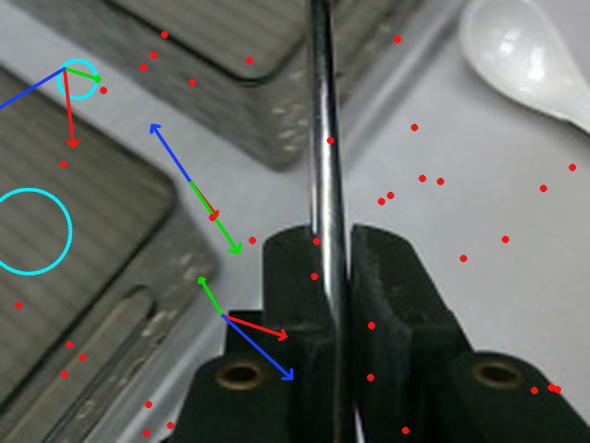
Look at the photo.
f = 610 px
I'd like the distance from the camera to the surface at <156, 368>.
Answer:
262 mm
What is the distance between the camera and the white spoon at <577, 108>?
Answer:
276 mm
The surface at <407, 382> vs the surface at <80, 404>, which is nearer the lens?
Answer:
The surface at <407, 382>
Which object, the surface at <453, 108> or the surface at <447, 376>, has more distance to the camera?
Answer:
The surface at <453, 108>
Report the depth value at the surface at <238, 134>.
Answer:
275 mm
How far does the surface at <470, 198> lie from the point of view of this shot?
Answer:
274 mm
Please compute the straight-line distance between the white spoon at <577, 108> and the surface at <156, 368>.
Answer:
218 mm
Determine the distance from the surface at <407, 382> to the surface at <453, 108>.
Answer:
235 mm
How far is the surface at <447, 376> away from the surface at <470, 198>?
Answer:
214 mm
